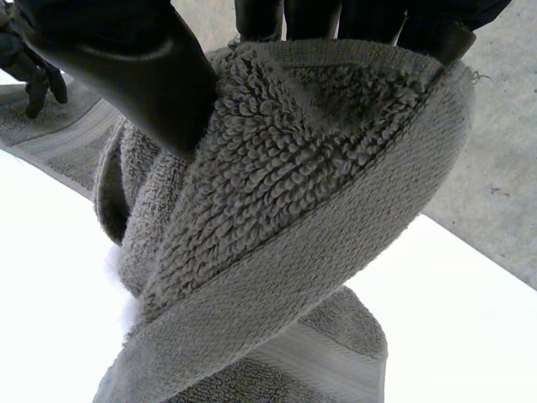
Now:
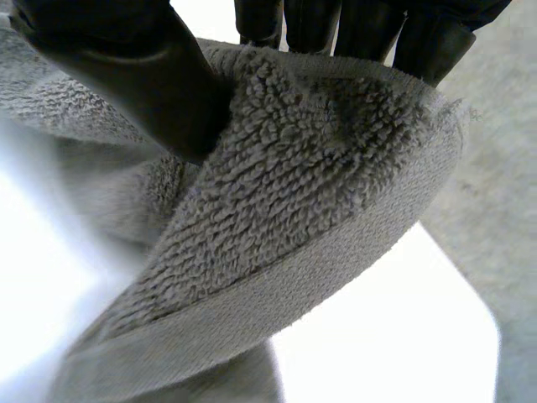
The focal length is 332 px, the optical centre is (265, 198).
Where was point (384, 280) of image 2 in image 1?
[450, 301]
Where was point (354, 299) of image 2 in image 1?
[429, 327]
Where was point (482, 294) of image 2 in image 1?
out of view
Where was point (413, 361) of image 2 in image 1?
[517, 385]
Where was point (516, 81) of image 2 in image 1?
[508, 82]
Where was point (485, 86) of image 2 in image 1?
[481, 94]
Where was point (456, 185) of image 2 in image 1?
[485, 190]
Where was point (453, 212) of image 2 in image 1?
[490, 219]
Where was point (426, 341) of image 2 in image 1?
[520, 359]
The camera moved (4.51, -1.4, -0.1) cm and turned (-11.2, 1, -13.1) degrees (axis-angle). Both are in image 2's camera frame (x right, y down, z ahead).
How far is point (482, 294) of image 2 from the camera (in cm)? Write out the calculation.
Match in image 1: out of view, so can't triangulate
Depth by eye ≈ 60.4 cm
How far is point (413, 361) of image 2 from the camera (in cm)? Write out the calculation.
Match in image 1: (517, 385)
Lens distortion: small
Without the rotation = (517, 385) rotated by (11.2, -1, 13.1) degrees = (448, 350)
Parallax in x = 448 - 413 = 35 px
Pixels from centre = 448 - 265 = 183 px
Depth = (focal length · move right - pixels from centre · move ahead) / parallax = (332 · 4.51 - 183 · (-0.1)) / 35 = (1497.32 - (-18.3)) / 35 = 1515.62 / 35 = 43.3 cm
